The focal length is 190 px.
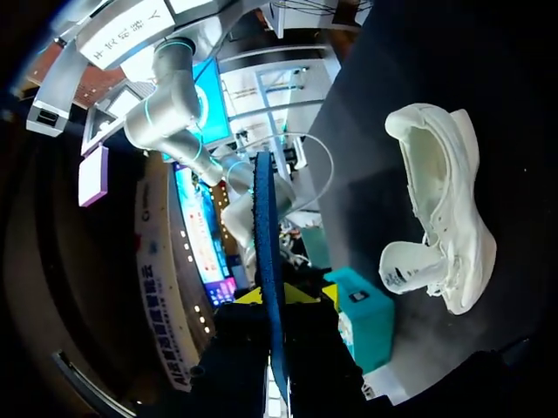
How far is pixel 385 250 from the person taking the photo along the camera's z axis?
16.1cm

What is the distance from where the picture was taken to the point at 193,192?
20.295 ft

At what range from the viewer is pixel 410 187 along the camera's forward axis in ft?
0.584

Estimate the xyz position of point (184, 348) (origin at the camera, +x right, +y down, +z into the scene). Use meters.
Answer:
(-2.806, 4.086, 3.901)

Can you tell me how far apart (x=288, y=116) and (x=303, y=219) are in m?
2.494

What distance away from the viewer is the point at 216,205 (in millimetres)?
6437

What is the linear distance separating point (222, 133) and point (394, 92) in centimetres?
141.0

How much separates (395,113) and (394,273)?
161mm

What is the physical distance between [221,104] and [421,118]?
158.5cm

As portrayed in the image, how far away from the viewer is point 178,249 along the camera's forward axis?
573.4 centimetres

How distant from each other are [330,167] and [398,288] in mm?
641

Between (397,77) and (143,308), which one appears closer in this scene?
(397,77)

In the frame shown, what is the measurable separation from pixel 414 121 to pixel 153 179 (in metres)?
6.445

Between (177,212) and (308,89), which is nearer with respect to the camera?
(308,89)

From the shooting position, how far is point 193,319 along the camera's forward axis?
17.055ft

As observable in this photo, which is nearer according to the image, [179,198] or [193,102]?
[193,102]

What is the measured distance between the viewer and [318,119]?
64.9 centimetres

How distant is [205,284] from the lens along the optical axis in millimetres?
6660

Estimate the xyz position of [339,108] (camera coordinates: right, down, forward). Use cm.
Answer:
(18.2, -30.8, 45.8)

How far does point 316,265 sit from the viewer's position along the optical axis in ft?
4.057

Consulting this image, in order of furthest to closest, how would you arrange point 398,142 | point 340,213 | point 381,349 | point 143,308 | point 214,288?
point 214,288 → point 143,308 → point 340,213 → point 381,349 → point 398,142

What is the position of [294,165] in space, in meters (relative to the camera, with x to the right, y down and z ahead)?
(0.340, -0.987, 3.684)

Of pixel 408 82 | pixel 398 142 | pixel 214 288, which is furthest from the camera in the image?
pixel 214 288
